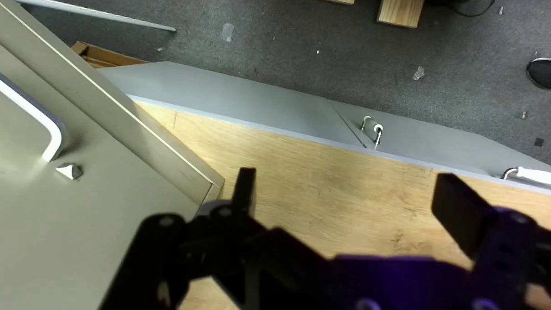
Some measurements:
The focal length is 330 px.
How far away from the viewer does the surface at (440, 214) sit?
[A] 15.4 centimeters
[B] 25.8 centimeters
-> A
How far is the surface at (381, 77) from me, looking through this camera?
[A] 51.0 centimeters
[B] 219.8 centimeters
[C] 83.0 centimeters
[D] 135.1 centimeters
-> D
Tell me which of the surface at (316, 198) and the surface at (93, 131) is more distant from the lens.
[A] the surface at (316, 198)
[B] the surface at (93, 131)
-> A
As seen in the photo, which lies farther from the camera: the surface at (430, 150) or the surface at (380, 5)?
[A] the surface at (430, 150)
[B] the surface at (380, 5)
-> B
Checking: how far is the surface at (320, 17) from my camera right now?
[A] 29.2 centimeters
[B] 128.7 centimeters
[C] 47.9 centimeters
[D] 78.5 centimeters
-> B
How far is the surface at (320, 17) away from the surface at (440, 214)?
[A] 471.6 centimeters
[B] 910.0 centimeters
[C] 126.7 centimeters
[D] 244.4 centimeters
-> C
What's the straight distance from the surface at (430, 150) over to the surface at (316, 198)?
[A] 15.5 centimeters
[B] 22.8 centimeters
[C] 33.6 centimeters
-> C
